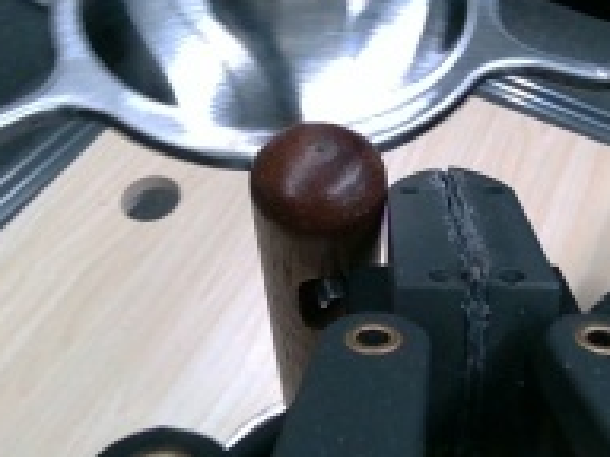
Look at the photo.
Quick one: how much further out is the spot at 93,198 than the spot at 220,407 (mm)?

114 mm

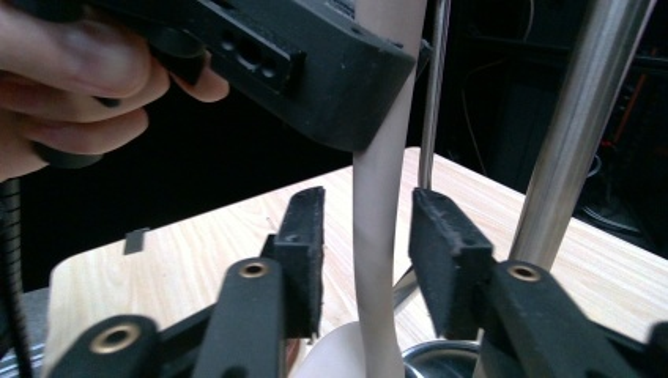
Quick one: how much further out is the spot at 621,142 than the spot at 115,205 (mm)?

476 mm

